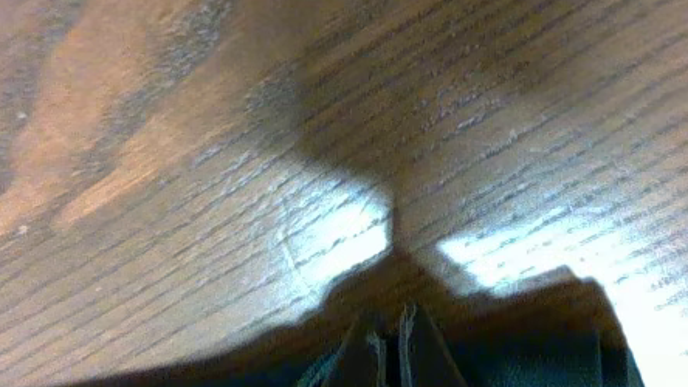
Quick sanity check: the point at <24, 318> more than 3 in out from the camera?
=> yes
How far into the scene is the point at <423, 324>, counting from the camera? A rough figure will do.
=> approx. 3 in
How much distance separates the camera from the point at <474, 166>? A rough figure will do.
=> approx. 4 in
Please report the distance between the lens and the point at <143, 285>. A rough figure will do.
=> approx. 5 in
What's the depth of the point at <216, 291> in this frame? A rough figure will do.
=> approx. 5 in
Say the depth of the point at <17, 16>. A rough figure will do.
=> approx. 4 in
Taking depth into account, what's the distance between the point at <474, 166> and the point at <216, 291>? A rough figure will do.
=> approx. 3 in
